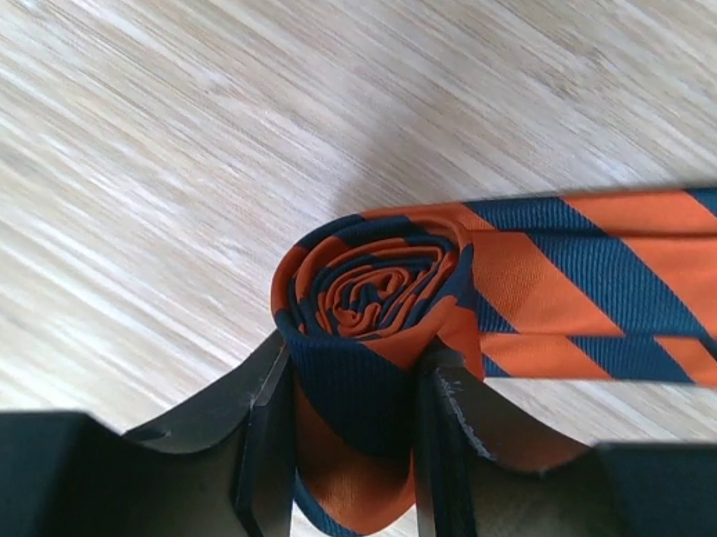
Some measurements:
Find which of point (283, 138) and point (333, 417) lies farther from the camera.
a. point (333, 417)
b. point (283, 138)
b
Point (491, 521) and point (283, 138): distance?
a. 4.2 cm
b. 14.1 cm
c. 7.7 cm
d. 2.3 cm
b
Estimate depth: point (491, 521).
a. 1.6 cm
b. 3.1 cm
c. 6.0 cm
c
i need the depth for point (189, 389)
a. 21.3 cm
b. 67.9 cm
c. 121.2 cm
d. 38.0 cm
a
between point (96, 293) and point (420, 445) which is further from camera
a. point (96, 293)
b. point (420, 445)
a
